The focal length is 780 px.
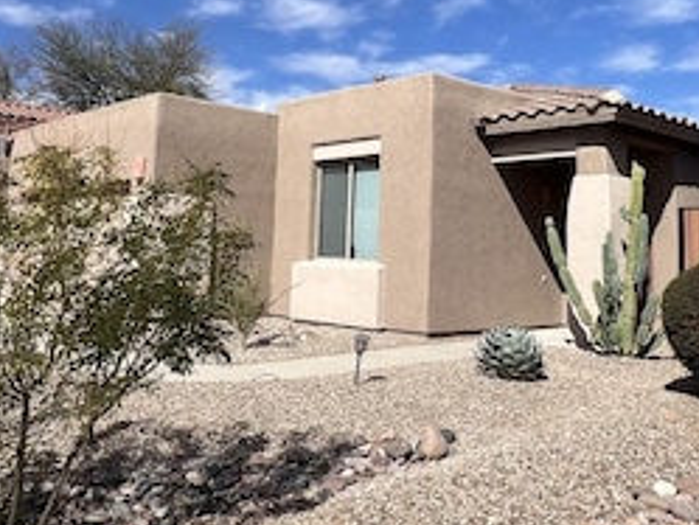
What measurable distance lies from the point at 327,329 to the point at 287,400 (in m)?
5.11

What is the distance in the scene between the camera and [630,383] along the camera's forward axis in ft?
25.9

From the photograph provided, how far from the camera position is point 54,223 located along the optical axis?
162 inches

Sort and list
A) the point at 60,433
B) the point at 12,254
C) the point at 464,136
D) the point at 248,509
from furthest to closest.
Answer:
the point at 464,136 → the point at 60,433 → the point at 248,509 → the point at 12,254

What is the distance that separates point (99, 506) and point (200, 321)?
1935 millimetres

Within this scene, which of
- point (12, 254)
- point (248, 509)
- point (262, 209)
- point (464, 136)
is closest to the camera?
point (12, 254)

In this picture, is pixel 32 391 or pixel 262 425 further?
pixel 262 425

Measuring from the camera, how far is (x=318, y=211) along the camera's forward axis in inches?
544

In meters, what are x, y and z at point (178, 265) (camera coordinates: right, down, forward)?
(-0.92, 0.00, 4.39)

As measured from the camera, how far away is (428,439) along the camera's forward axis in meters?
6.22

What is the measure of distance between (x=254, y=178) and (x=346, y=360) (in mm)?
5315

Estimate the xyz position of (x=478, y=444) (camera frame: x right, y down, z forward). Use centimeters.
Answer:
(101, 137, 616)

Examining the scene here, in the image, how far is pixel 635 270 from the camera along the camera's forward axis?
979 cm

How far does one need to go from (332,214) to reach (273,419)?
6875 mm

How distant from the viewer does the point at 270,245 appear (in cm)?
1447

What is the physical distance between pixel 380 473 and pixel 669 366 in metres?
4.73

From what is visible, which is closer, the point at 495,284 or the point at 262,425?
the point at 262,425

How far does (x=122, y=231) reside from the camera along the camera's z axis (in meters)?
4.34

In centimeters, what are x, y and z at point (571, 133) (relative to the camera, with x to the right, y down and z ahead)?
(325, -189, 1110)

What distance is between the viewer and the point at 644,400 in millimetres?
6865

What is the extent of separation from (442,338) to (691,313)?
18.4 feet

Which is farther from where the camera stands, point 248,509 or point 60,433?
point 60,433

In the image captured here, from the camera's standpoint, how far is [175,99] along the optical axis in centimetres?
1340
